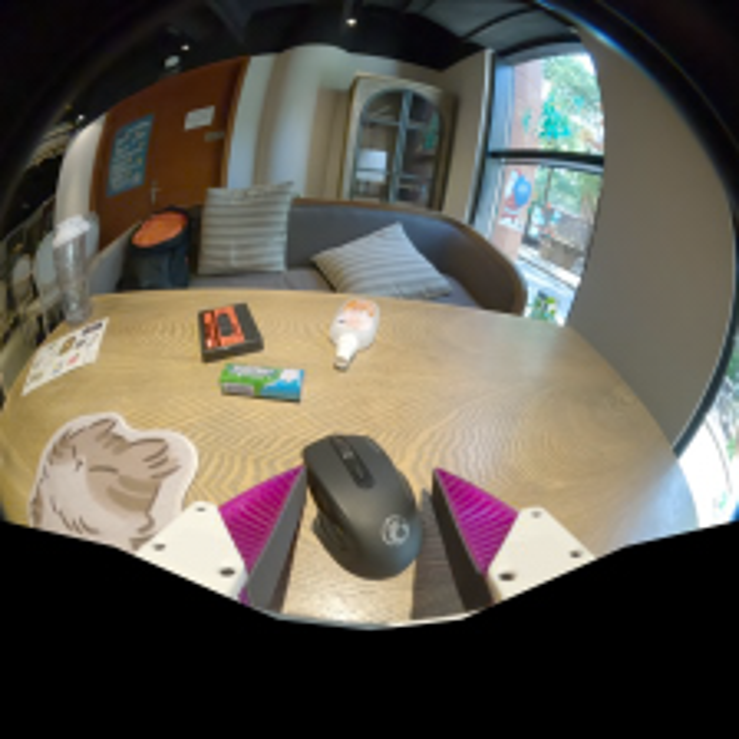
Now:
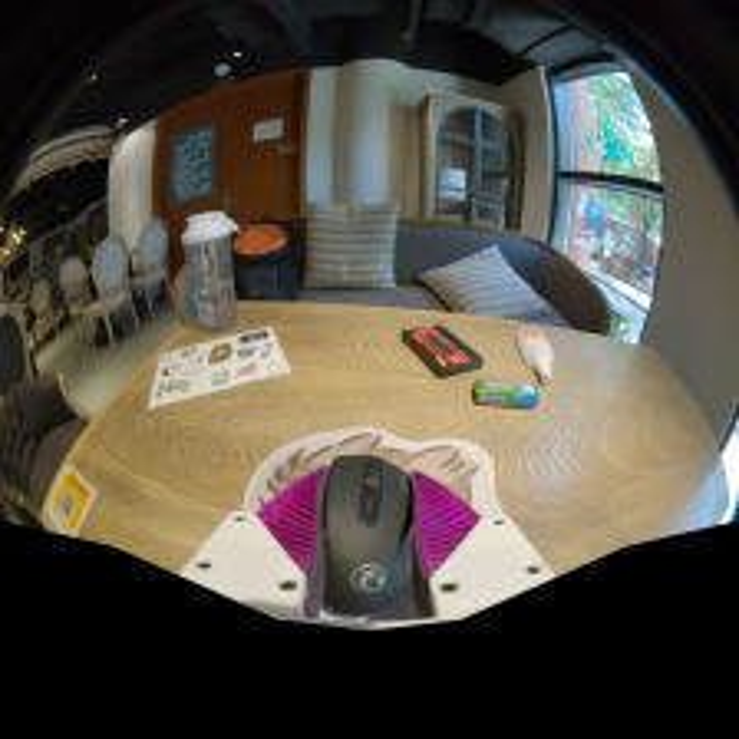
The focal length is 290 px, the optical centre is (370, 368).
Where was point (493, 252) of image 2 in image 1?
[395, 230]
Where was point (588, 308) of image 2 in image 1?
[501, 286]
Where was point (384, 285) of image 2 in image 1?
[273, 268]
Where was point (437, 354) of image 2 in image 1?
[210, 335]
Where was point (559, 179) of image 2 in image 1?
[487, 159]
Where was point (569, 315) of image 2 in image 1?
[477, 294]
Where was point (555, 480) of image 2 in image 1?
hidden
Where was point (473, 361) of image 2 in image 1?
[249, 342]
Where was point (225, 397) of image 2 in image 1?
[54, 384]
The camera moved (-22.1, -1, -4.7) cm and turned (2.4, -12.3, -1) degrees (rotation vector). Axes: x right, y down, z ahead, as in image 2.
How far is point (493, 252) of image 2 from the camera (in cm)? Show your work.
Match in image 1: (395, 230)
Lens distortion: too large to triangulate
Depth by eye ~ 124.5 cm
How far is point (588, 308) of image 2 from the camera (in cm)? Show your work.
Match in image 1: (501, 286)
Lens distortion: too large to triangulate
Depth by eye ~ 100.8 cm
